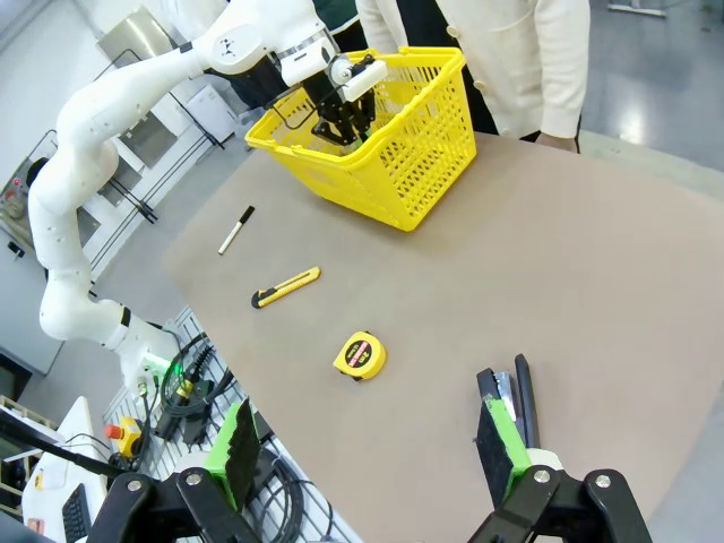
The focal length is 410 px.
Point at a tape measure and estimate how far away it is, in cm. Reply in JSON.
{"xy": [360, 359], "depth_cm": 51.6}
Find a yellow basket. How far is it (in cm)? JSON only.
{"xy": [396, 175], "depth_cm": 53.4}
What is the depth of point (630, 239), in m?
0.431
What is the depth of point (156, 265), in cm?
329.6
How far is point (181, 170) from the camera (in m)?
4.220
